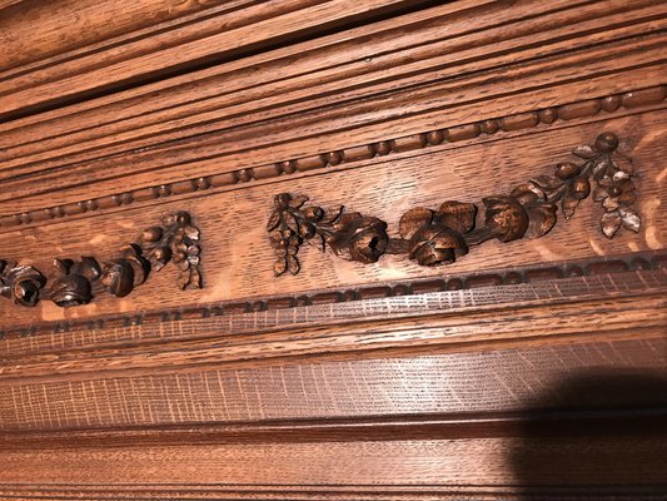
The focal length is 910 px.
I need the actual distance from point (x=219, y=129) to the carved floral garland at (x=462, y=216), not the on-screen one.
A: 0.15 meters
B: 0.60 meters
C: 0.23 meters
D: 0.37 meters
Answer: C
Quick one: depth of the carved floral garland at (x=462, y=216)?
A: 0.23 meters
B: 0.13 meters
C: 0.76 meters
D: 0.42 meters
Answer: C
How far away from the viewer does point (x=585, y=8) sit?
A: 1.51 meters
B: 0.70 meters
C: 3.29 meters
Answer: B
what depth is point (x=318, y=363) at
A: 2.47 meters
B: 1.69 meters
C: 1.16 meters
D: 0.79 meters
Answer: D
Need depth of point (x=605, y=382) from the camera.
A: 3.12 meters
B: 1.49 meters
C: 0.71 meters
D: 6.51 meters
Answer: C
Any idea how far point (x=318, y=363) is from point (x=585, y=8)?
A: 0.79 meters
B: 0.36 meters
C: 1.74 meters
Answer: B
